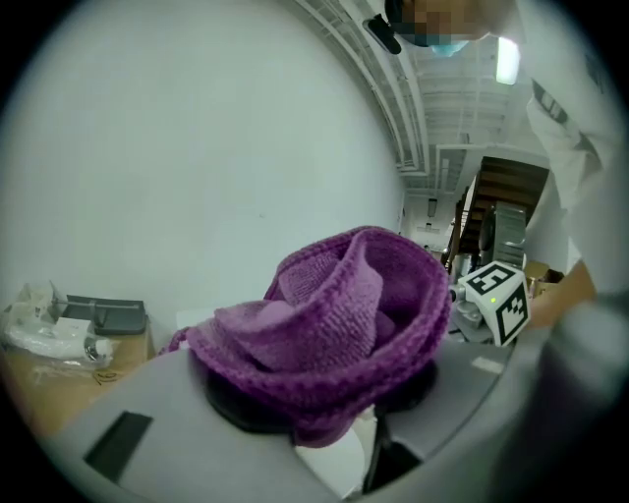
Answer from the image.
Q1. Guess how far pixel (227, 159) is from the lens. Give it in cm. Just the number.
A1. 45.9

Q2. Less than 100 centimetres from the camera: is that where pixel (259, 185) is? Yes or no?
A2. yes

Q3. Would pixel (410, 167) be farther from the viewpoint than pixel (423, 199)? Yes or no?
A3. no

Q4. So how far away from us is pixel (384, 149) in this picture? Give it in cm. Just the number.
A4. 169.2

Q5. Please tell me whether pixel (295, 191) or pixel (184, 198) is farther from the camera.
A5. pixel (295, 191)

